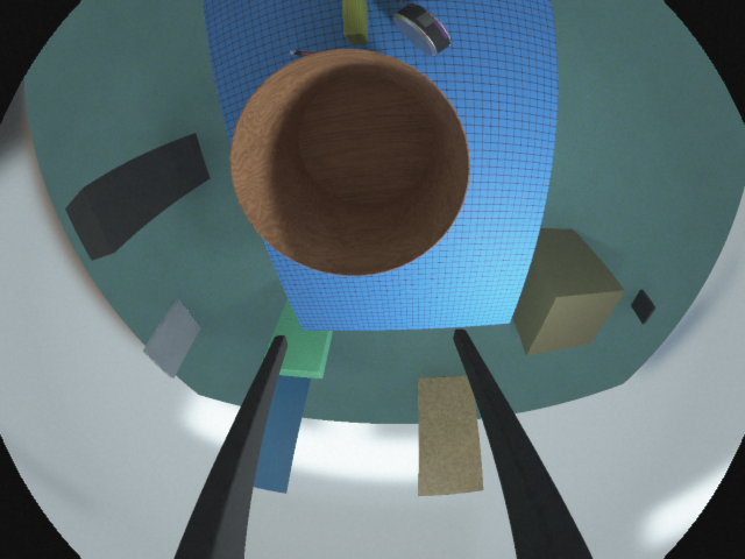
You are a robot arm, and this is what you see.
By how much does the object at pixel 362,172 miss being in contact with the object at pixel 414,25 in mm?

62 mm

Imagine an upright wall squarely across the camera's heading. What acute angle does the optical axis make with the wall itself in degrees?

41°

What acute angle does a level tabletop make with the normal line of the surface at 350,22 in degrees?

90°

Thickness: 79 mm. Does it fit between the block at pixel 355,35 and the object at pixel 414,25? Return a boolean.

False

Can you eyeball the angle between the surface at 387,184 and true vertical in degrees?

90°

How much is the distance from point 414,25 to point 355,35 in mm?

80 mm

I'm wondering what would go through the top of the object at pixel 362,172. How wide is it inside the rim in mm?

234 mm

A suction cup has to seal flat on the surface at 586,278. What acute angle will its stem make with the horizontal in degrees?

0°

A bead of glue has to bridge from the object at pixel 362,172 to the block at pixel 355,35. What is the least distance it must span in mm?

54 mm

